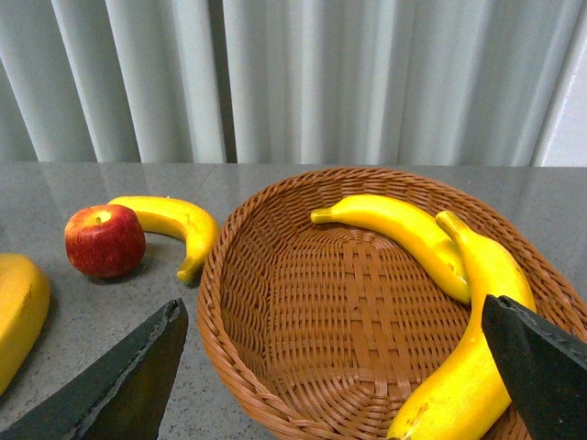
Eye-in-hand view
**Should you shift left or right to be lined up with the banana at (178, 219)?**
left

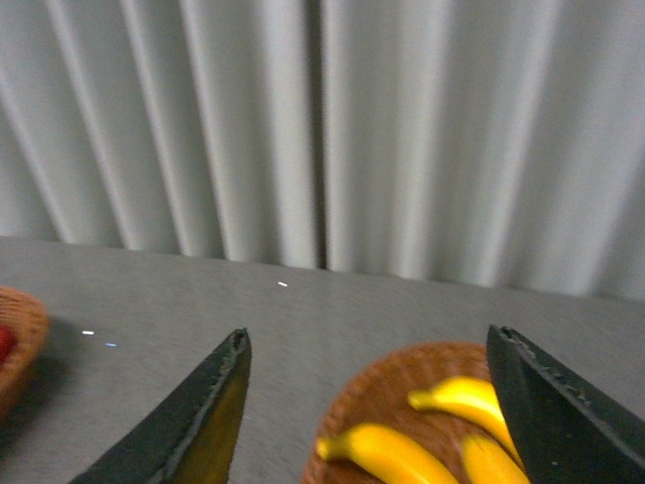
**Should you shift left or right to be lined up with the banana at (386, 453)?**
right

